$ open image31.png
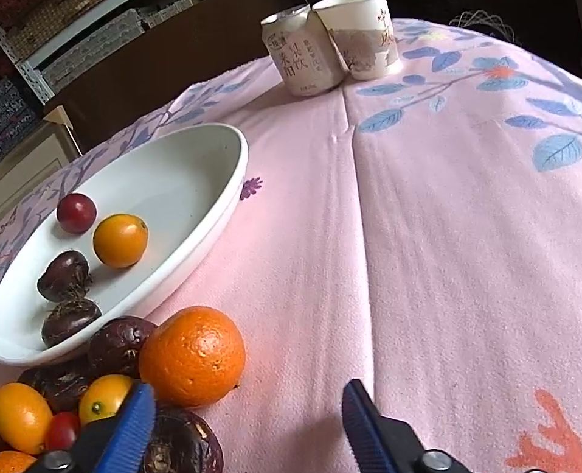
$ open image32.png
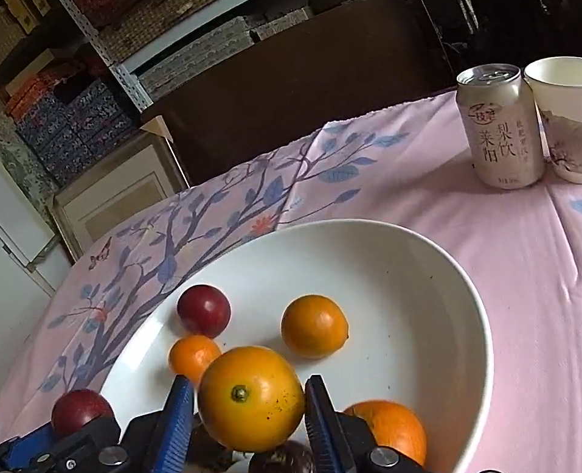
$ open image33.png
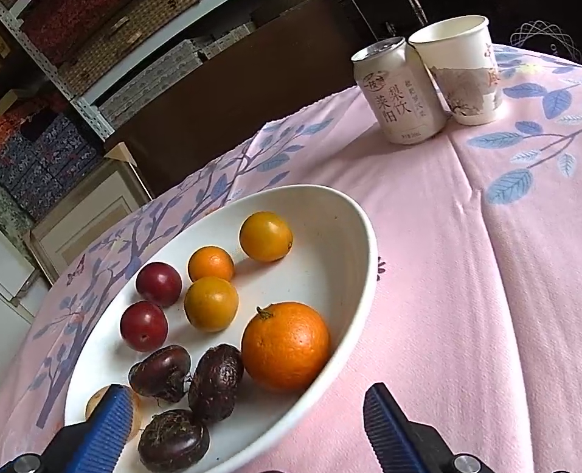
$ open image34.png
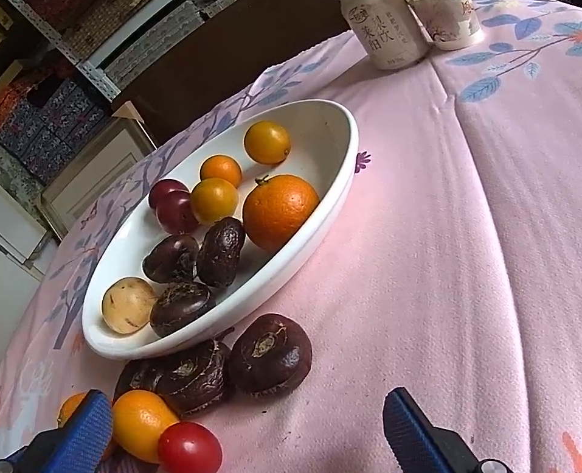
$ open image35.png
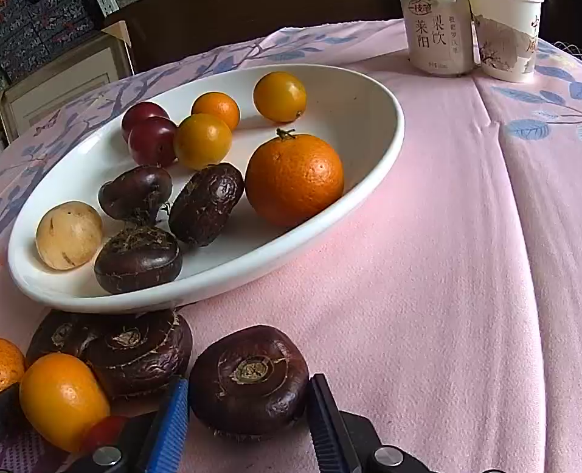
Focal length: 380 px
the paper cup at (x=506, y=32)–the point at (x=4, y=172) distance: 61 cm
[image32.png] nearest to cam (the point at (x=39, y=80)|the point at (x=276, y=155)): the point at (x=276, y=155)
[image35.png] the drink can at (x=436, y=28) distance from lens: 28 cm
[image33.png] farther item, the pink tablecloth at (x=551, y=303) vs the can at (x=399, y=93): the can
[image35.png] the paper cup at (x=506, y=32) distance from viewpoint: 24 cm
